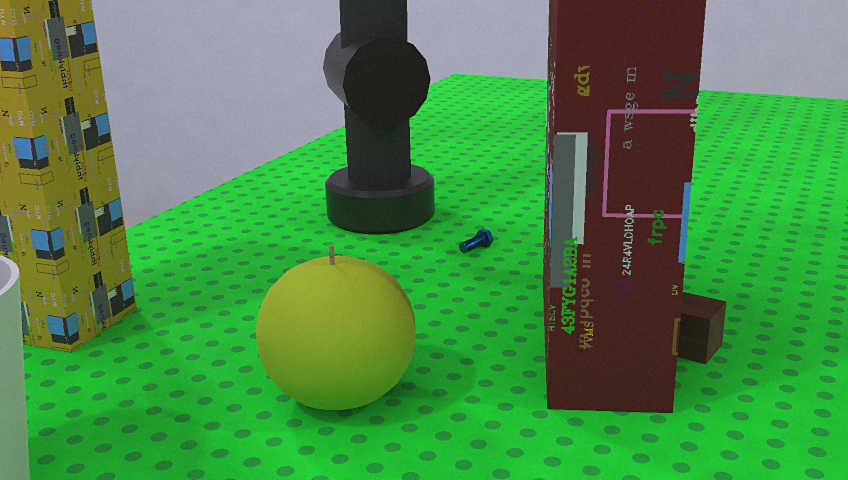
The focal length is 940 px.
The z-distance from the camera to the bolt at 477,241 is 68.9 cm.
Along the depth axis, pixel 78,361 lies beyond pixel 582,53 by 12.9 cm.
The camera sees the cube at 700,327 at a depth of 52.2 cm.
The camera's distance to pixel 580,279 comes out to 45.8 cm.
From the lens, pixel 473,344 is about 55.6 cm away.
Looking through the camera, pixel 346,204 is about 72.5 cm away.
